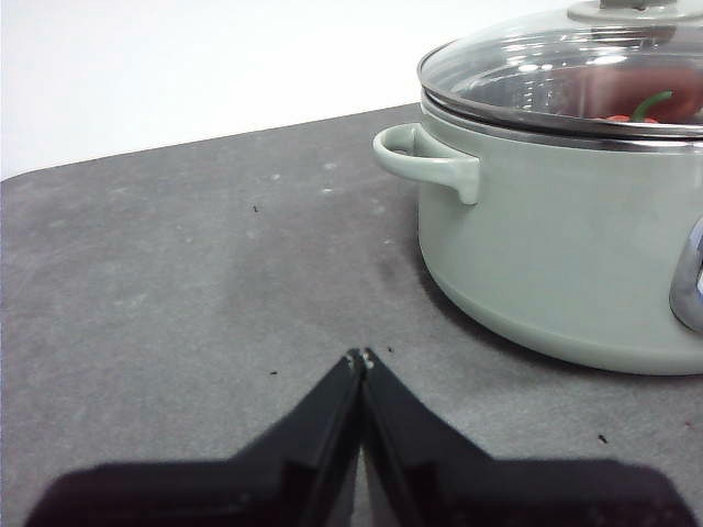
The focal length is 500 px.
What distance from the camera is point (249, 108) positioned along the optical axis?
0.740 metres

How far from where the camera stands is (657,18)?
0.245 metres

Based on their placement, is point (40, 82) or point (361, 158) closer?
point (361, 158)

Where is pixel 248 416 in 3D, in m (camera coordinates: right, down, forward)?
(-0.062, 0.086, 0.280)

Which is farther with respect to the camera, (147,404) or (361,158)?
(361,158)

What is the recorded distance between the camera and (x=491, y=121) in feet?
0.762

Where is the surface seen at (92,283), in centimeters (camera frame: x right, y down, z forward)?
(-22.3, 1.7, 42.0)

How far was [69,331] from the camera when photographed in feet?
1.201

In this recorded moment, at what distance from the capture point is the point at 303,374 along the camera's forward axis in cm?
30.4

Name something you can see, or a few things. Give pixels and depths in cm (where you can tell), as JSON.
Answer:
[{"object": "pumpkin", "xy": [643, 107]}, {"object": "table", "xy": [198, 276], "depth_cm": 41.3}]

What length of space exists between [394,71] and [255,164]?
0.962ft

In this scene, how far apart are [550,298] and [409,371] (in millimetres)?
94

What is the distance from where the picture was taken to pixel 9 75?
0.631 m

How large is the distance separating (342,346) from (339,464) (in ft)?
0.740

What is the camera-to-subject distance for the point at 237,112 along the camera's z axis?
737 millimetres

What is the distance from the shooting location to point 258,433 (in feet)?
0.884

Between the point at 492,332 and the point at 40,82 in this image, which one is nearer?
the point at 492,332

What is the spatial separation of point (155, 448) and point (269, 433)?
21.5 cm
